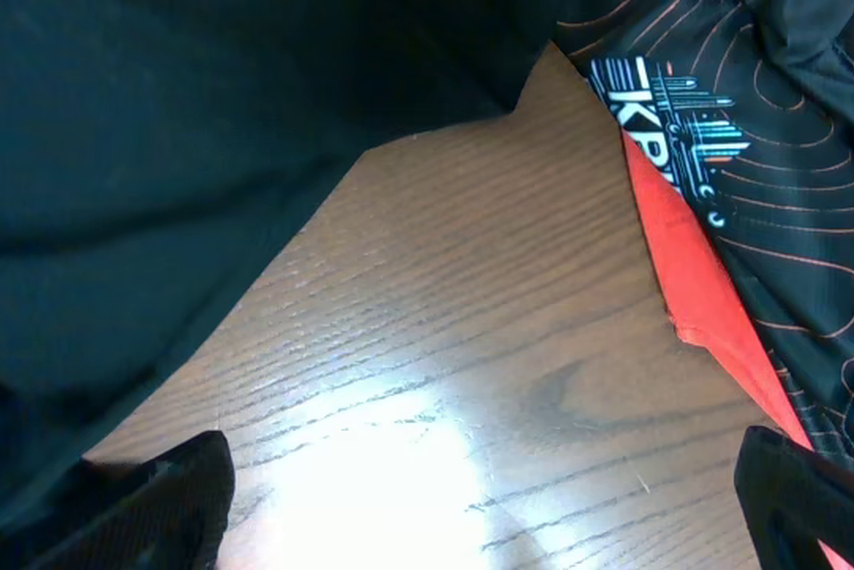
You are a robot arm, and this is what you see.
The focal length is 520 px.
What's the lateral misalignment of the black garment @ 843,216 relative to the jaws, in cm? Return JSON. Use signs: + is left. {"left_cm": -14.5}
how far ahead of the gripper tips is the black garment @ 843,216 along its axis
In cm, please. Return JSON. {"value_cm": 12.6}
